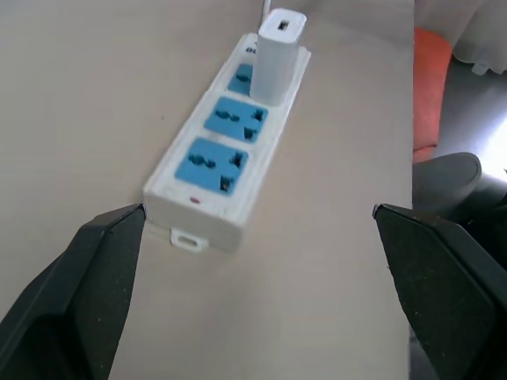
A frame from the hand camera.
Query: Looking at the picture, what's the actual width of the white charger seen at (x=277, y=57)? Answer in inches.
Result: 0.9 inches
